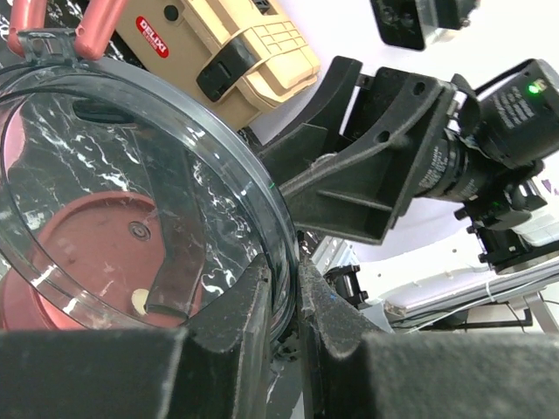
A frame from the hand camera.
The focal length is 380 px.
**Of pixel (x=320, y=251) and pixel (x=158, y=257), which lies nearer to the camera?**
Pixel (x=158, y=257).

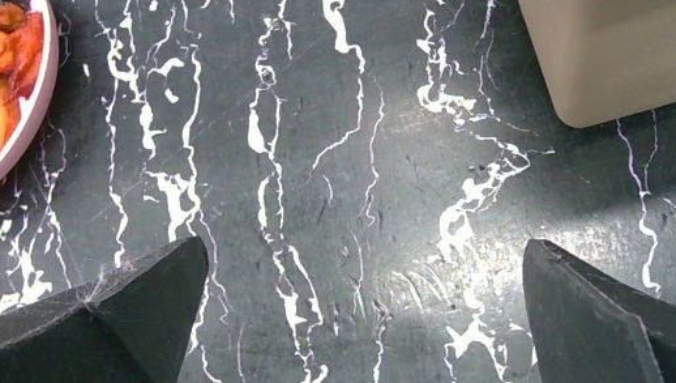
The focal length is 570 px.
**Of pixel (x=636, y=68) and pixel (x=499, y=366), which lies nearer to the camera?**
Pixel (x=636, y=68).

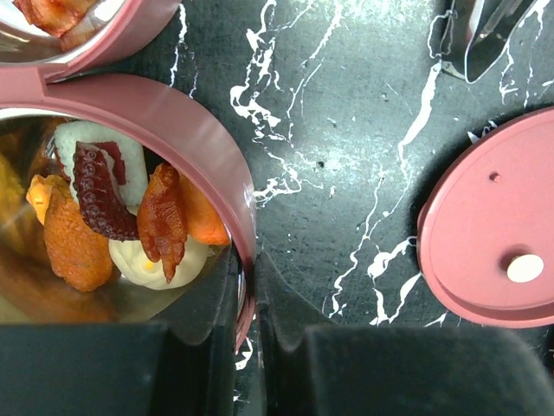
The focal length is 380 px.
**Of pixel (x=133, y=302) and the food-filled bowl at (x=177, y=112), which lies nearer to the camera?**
The food-filled bowl at (x=177, y=112).

